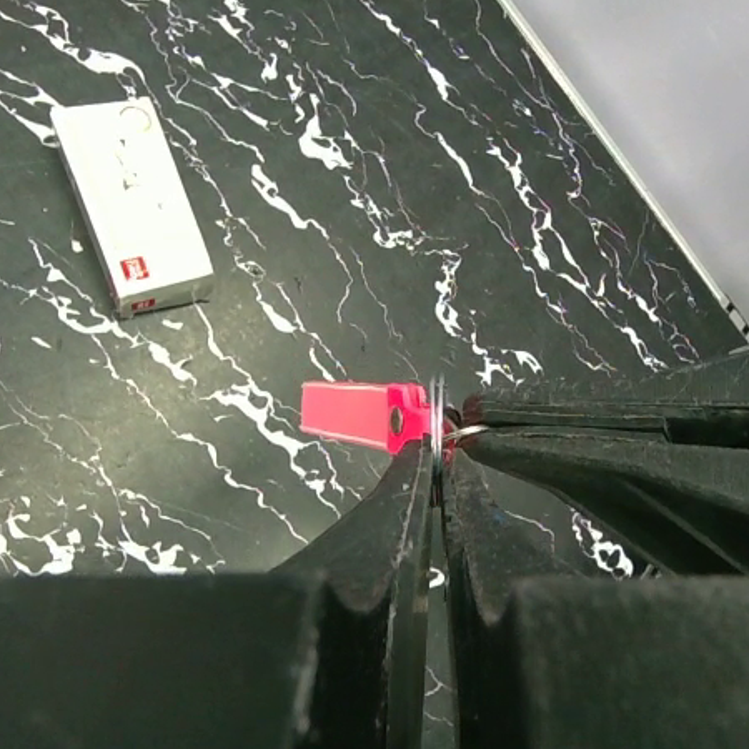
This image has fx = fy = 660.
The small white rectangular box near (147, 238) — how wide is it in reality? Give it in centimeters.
about 5.4 centimeters
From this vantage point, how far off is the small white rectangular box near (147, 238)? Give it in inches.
about 14.1 inches
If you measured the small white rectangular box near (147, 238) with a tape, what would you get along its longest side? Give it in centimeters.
about 11.7 centimeters
